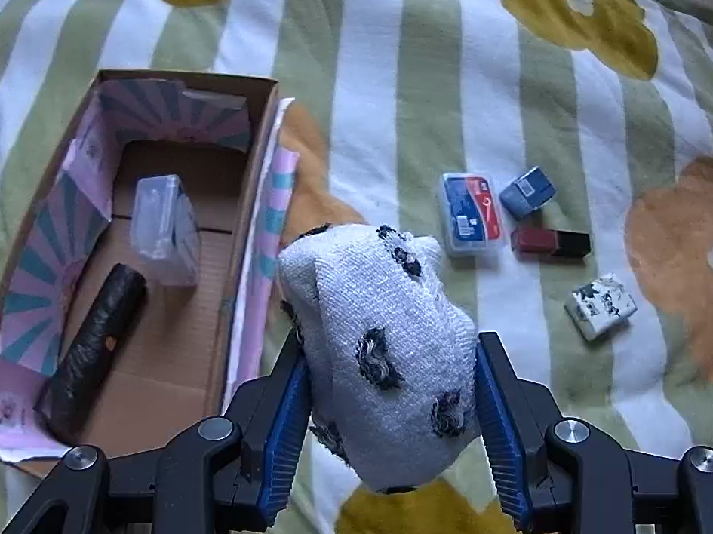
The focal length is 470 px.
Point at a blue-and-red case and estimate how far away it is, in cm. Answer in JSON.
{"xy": [470, 213], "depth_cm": 41.1}
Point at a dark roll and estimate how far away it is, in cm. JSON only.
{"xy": [96, 354], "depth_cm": 28.8}
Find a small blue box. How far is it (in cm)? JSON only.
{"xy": [527, 190], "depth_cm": 42.7}
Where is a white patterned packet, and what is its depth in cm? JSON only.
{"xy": [603, 307], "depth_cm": 39.5}
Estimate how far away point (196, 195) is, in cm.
38.7
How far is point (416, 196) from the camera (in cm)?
43.8
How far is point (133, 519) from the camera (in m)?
0.064
